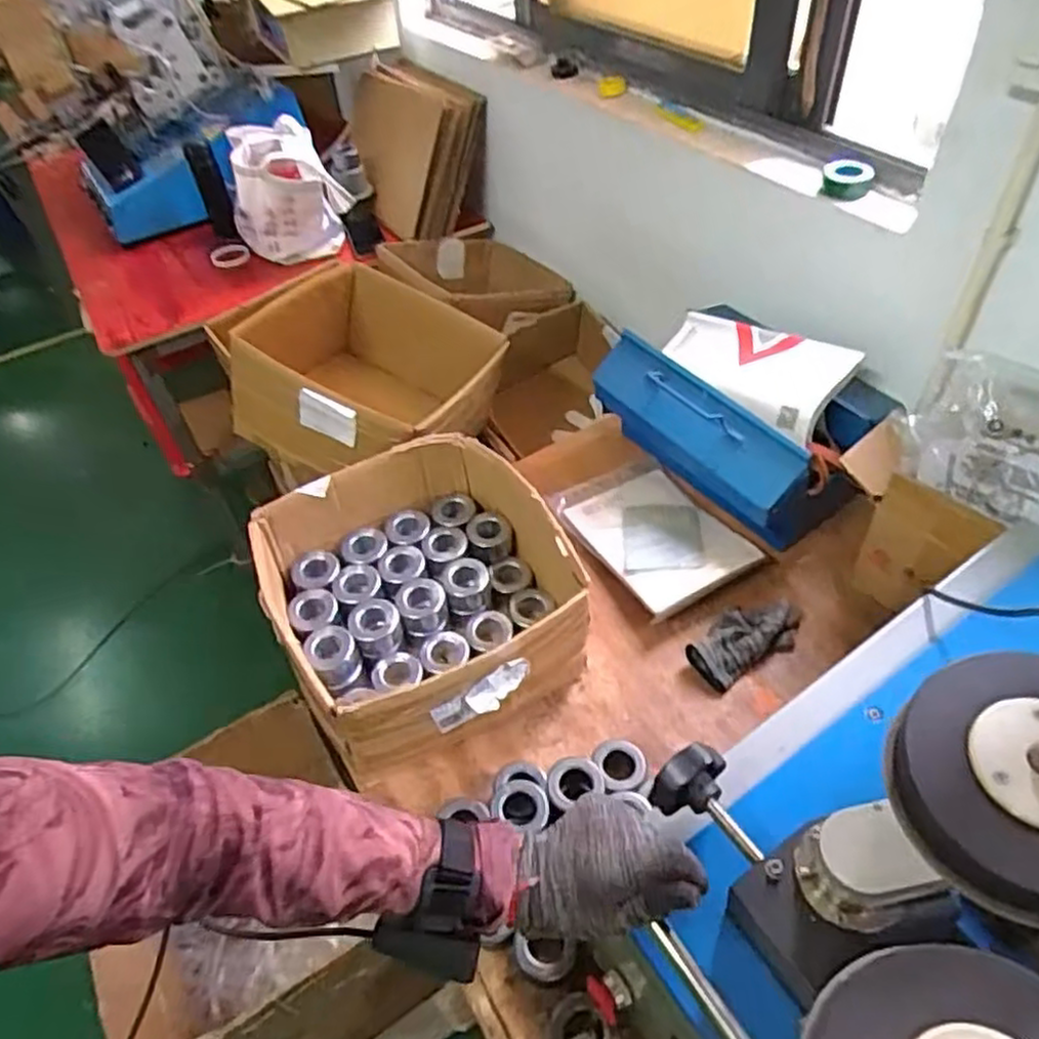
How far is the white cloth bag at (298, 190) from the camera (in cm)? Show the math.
Opposite edges: (288, 115), (288, 265)
Real span ≈ 32.2 cm
Apparent span = 265 - 115 = 150 px
Focal length ≈ 740 px
Depth = focal length * real span / apparent span = 740 * 32.2 / 150 = 158.9 cm
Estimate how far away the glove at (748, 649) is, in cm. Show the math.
Opposite edges: (695, 672), (796, 608)
Real span ≈ 15.3 cm
Apparent span = sqrt((796 - 695)^2 + (672 - 608)^2) = 120 px
Depth = focal length * real span / apparent span = 740 * 15.3 / 120 = 94.3 cm
